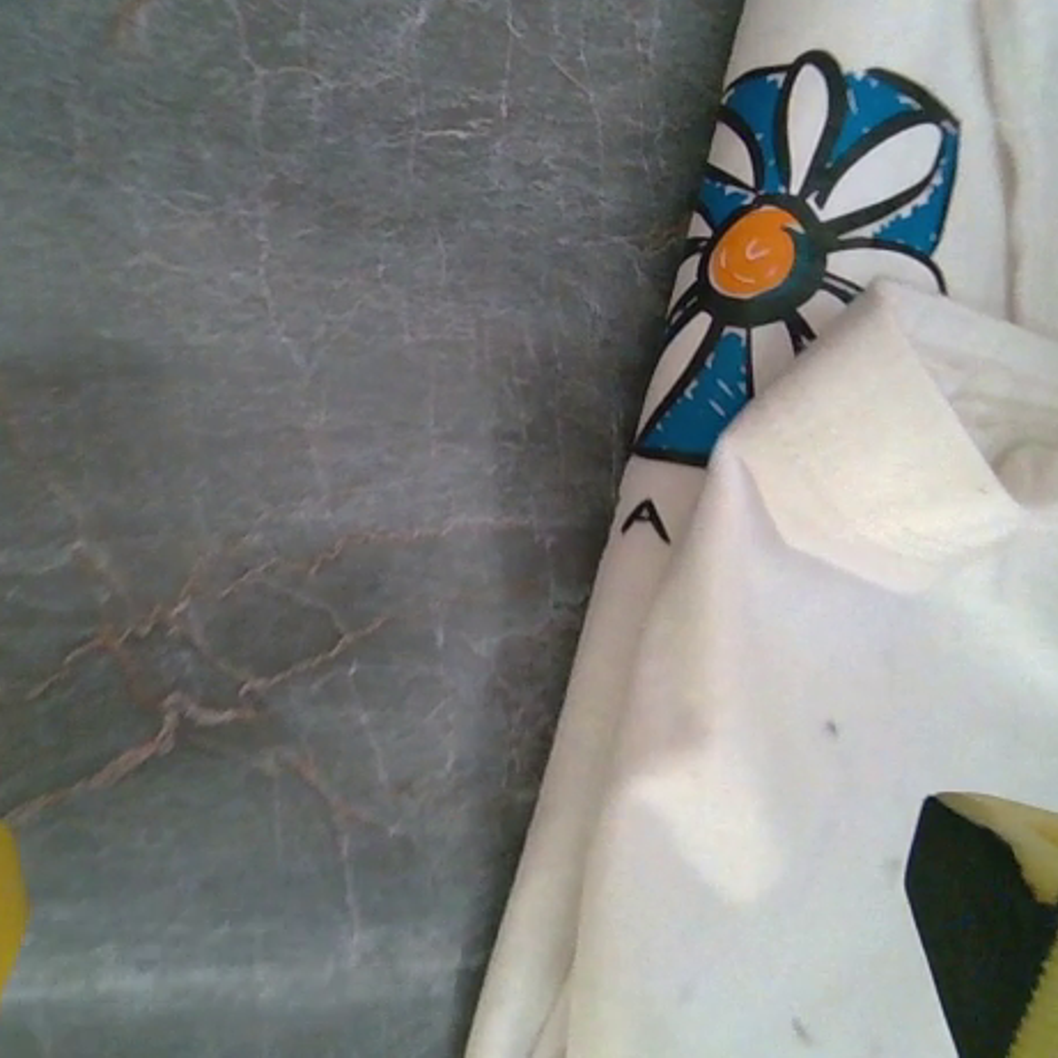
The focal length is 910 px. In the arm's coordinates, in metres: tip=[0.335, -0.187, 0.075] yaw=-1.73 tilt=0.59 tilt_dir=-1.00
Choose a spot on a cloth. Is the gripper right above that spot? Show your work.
Cloth: at (937, 129)
Going straight down, the gripper lands at: (299, 698)
Gap right in the image ~ 0.107 m
Gap up in the image ~ 0.094 m
Image right, in the arm's axes = (cos(yaw), sin(yaw)) = (cos(-1.73), sin(-1.73)) = (-0.159, -0.987)
Image up, in the arm's axes = (-sin(yaw), cos(yaw)) = (0.987, -0.159)
Move = gap right * image right + gap up * image up = 0.107 * (-0.159, -0.987) + 0.094 * (0.987, -0.159) = (0.076, -0.121) m
New position = tip + move = (0.335, -0.187) + (0.076, -0.121) = (0.411, -0.308) m
Length of the move = sqrt(0.076**2 + (-0.121)**2) = 0.143 m
Lined up (within 0.02 m)? 0.143 >= 0.02, so no
